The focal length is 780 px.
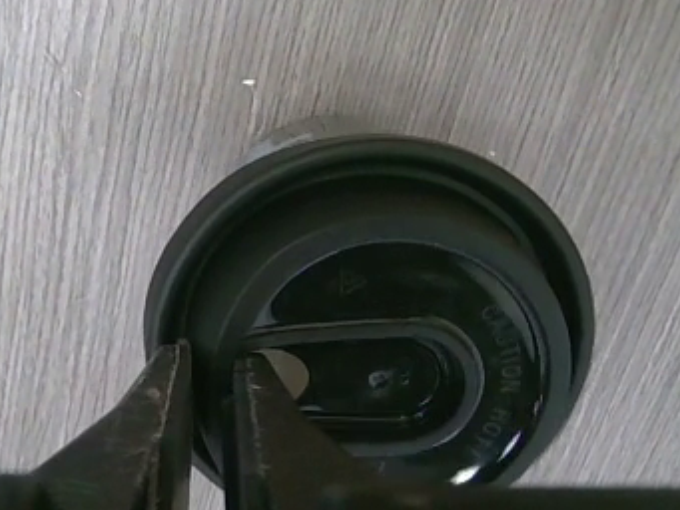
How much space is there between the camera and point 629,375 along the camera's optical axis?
0.289 meters

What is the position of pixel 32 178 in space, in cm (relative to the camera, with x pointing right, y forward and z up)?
(-9.3, 22.8, 2.3)

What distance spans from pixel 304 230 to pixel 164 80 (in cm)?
11.1

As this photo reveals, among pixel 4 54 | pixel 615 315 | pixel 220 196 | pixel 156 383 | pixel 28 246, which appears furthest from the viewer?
pixel 615 315

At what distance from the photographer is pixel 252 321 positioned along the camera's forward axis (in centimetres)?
13.4

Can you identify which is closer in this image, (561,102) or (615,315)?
(561,102)

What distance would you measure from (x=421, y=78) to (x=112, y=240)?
0.348 ft

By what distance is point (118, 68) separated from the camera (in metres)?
0.221

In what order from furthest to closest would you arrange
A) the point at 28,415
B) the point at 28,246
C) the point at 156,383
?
the point at 28,415
the point at 28,246
the point at 156,383

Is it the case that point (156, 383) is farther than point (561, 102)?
No

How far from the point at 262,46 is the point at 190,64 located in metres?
0.021

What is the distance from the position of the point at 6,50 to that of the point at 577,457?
24.0cm

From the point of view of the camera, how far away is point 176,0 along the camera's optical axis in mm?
217

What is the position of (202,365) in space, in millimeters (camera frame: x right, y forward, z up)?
(-25, 138, -20)

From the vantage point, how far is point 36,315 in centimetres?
24.4

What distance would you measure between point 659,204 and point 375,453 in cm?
15.8

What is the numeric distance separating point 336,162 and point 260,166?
14 millimetres

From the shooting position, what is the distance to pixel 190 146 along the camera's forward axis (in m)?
0.232

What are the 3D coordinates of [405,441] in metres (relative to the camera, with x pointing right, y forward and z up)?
(0.012, 0.151, -0.035)

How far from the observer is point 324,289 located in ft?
0.457

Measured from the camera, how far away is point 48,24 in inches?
8.37

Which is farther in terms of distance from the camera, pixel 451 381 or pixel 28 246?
pixel 28 246

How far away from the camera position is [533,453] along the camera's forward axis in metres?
0.155
